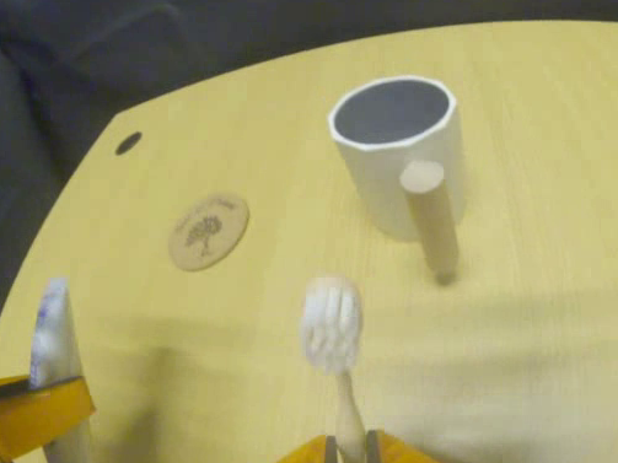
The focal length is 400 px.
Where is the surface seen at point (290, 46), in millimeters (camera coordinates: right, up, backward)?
(-41, 385, -648)

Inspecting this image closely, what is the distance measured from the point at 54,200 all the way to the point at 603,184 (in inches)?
42.50

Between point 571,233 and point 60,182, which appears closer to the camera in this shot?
point 571,233

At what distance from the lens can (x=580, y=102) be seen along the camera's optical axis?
1.003ft

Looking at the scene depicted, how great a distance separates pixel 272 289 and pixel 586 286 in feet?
0.768

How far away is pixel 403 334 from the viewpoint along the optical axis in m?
0.243

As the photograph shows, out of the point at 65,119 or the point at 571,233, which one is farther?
the point at 65,119

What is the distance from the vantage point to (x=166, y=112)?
645 mm

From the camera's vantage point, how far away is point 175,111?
2.071ft

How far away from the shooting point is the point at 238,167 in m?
0.440

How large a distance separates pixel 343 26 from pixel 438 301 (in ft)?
1.850

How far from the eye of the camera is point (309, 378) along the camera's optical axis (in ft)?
0.815

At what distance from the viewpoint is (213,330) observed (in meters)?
0.307

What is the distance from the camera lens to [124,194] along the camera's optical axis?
0.510m

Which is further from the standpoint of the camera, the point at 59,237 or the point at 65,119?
the point at 65,119

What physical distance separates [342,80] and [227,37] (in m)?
0.329

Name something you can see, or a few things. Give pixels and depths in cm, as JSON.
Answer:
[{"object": "cup", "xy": [399, 151], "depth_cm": 21.7}, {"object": "toothbrush", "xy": [337, 357], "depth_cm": 13.0}]

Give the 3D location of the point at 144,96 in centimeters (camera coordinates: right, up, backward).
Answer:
(-38.1, 35.3, -80.0)
